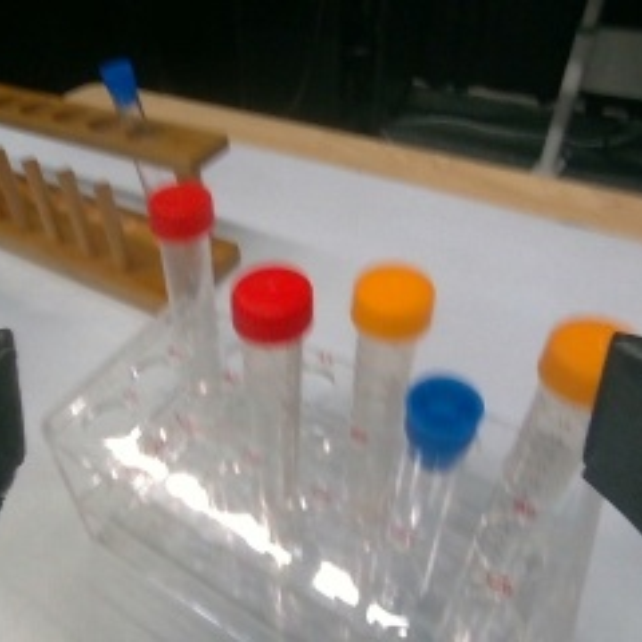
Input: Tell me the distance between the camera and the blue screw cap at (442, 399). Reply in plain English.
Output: Along the camera's viewing axis, the blue screw cap at (442, 399) is 127mm out.
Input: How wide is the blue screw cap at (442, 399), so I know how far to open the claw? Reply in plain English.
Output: The real width of the blue screw cap at (442, 399) is roughly 14mm.
